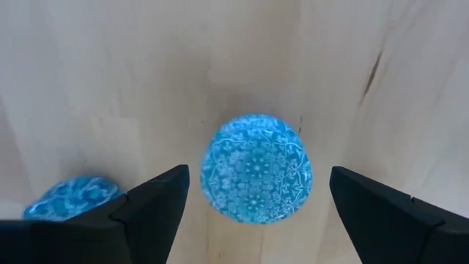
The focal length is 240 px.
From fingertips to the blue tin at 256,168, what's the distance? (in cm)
Approx. 0.4cm
